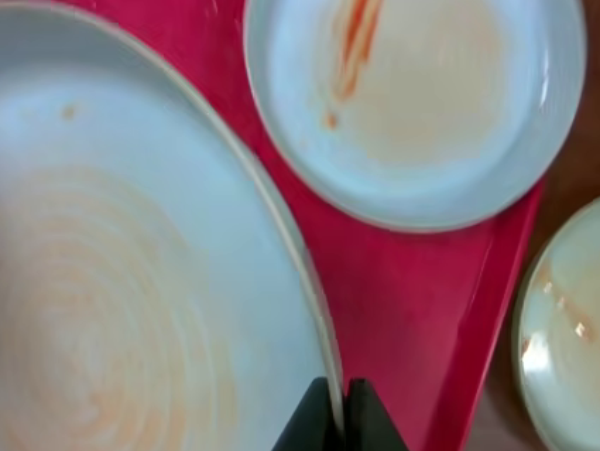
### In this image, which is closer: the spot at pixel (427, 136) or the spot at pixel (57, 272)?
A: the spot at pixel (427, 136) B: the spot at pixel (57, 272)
B

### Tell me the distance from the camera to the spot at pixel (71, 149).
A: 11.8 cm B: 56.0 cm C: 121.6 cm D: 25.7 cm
A

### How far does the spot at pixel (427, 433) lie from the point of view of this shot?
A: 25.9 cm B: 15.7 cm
A

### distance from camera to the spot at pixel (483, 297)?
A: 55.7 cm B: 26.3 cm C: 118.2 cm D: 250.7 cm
B

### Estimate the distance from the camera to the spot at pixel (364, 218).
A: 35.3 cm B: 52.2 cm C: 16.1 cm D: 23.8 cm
D

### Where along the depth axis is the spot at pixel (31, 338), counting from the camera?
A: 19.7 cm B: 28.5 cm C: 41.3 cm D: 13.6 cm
D

